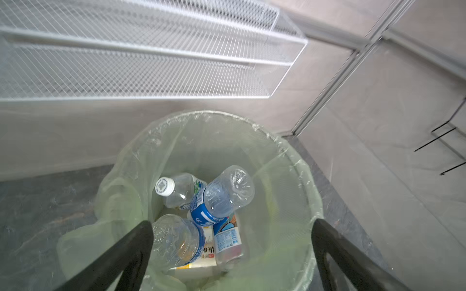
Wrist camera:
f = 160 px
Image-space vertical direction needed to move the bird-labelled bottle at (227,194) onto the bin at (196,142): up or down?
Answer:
up
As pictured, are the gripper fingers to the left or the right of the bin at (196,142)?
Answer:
right
